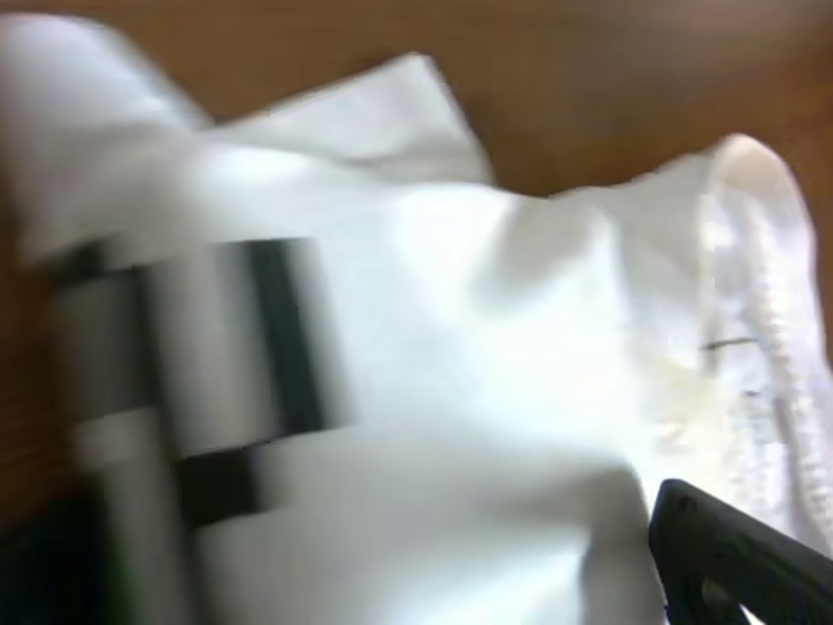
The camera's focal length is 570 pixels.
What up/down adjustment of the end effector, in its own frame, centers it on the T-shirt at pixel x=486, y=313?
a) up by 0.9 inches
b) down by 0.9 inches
a)
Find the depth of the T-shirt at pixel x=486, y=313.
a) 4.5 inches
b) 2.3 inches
a)
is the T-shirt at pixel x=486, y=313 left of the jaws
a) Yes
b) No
b)
